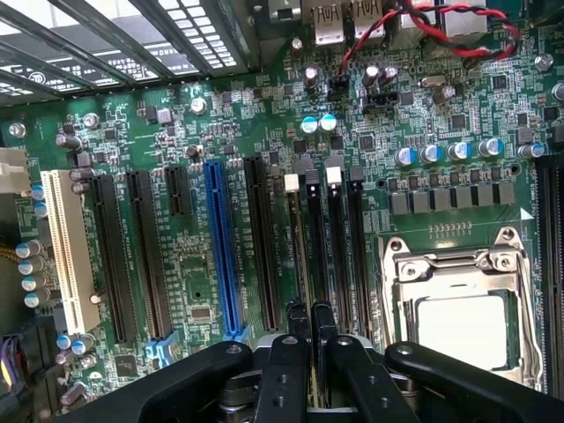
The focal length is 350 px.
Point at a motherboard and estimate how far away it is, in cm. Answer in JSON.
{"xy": [190, 209], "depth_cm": 18.2}
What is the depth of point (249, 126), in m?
0.177
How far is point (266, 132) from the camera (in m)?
0.177
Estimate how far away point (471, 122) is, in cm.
17.0
